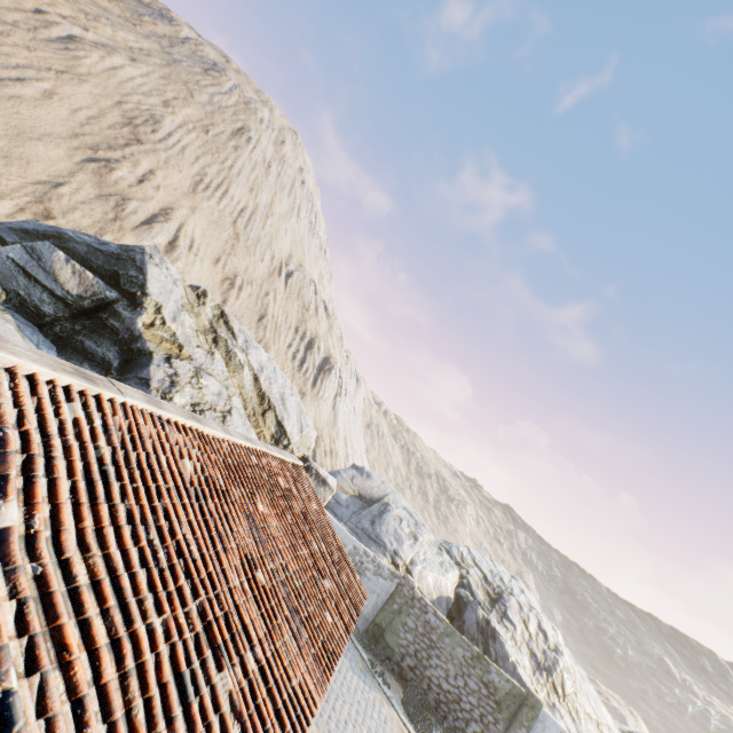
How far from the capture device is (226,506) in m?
5.35

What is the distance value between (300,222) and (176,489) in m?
68.4

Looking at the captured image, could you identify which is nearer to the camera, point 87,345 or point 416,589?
point 87,345

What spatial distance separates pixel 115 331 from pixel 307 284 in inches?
1750

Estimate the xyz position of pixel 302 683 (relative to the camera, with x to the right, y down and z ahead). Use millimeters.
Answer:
(-808, 4027, 4660)

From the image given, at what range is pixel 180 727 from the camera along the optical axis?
9.00 feet

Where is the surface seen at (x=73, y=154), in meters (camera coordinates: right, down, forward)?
(-23.43, -17.01, 29.34)

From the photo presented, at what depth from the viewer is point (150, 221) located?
32.0 meters

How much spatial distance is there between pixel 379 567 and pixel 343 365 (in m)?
40.6

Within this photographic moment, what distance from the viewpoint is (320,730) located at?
30.8 ft

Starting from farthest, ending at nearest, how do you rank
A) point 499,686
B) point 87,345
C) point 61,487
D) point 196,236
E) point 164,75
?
point 164,75, point 196,236, point 499,686, point 87,345, point 61,487

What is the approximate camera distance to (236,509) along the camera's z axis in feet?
18.5

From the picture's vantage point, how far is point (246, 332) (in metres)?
19.0

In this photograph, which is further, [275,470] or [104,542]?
[275,470]

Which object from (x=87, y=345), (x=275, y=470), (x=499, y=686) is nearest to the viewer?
(x=275, y=470)

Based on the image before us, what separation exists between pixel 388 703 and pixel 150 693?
14303 mm

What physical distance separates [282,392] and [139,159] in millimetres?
31040

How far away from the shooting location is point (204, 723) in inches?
120

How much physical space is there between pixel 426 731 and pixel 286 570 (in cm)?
1199

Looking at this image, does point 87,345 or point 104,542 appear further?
point 87,345

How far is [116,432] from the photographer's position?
4062 mm

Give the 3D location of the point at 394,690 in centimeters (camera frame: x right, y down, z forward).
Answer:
(109, 1257, 1424)

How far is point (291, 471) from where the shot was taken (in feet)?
33.4
